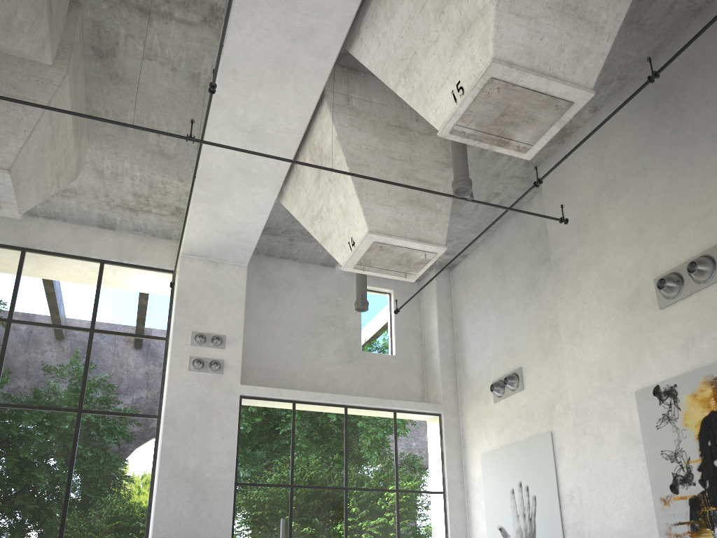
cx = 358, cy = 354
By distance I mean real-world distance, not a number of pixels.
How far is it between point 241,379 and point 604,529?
25.4ft

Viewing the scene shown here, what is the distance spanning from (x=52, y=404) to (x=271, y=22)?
899 inches

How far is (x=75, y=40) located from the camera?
26.1ft

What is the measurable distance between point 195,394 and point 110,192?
4.29 m

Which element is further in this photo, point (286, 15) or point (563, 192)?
point (563, 192)

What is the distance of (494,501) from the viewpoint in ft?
40.2

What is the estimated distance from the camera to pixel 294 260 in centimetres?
1466

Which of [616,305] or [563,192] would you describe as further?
[563,192]

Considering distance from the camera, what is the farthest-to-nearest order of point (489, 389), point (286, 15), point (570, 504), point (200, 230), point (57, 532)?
point (57, 532), point (489, 389), point (200, 230), point (570, 504), point (286, 15)

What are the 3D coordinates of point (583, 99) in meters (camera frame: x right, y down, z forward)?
(2.26, -2.56, 6.16)

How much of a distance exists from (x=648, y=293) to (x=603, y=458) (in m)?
2.45

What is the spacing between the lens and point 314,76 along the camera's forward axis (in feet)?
27.3

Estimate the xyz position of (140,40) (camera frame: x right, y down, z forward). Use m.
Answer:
(-3.07, -4.41, 8.66)

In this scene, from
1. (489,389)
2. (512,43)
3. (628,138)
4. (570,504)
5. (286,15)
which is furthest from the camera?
(489,389)

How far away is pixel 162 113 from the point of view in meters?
10.00

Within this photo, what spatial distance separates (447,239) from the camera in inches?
543

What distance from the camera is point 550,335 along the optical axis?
11251 mm

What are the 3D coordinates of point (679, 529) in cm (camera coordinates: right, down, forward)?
(398, 217, 763)

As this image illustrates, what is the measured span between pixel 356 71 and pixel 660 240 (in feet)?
16.5

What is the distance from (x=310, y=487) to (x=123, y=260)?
6.25 metres

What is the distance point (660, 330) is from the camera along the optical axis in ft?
27.2

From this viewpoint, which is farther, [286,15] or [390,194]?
[390,194]

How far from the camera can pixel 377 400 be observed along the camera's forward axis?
43.8 feet
